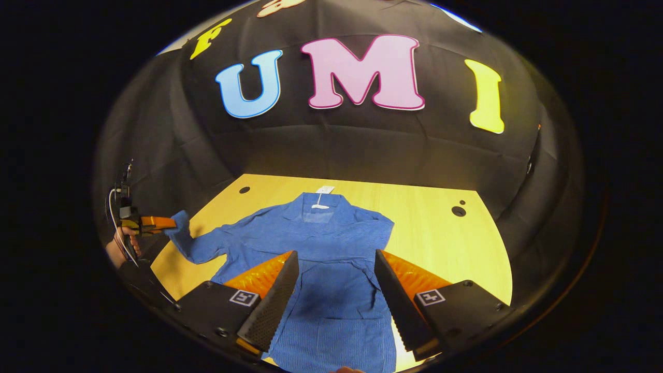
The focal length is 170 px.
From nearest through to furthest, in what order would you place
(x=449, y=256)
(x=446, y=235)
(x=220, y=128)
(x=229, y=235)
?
(x=449, y=256) → (x=446, y=235) → (x=229, y=235) → (x=220, y=128)

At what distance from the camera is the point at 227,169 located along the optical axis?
0.851 meters

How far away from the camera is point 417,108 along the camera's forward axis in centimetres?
38.8

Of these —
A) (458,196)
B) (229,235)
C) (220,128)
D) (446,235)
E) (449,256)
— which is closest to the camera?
(449,256)

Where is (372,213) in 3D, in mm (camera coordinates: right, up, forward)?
(118, -77, 481)

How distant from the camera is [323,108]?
1.570 ft

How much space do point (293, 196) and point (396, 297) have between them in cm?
57.1

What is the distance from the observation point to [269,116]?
21.48 inches

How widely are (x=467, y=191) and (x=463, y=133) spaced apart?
0.927ft

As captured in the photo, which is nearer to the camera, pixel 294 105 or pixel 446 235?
pixel 446 235

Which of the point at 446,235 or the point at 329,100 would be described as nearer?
the point at 446,235

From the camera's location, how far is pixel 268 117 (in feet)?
1.803

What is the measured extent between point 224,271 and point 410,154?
0.686m

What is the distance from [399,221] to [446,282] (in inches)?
15.69

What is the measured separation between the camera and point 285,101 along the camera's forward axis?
488 millimetres

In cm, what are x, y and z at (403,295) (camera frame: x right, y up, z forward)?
(4.1, -6.9, 7.2)

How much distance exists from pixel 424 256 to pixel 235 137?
35.36 inches

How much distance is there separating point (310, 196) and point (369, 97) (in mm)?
419

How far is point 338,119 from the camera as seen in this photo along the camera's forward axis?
0.496m

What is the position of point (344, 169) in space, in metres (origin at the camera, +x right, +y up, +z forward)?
(0.045, 0.092, 0.637)

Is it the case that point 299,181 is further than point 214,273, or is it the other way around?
point 299,181

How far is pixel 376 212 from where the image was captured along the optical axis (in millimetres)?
482

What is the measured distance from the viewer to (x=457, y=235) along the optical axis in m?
0.357
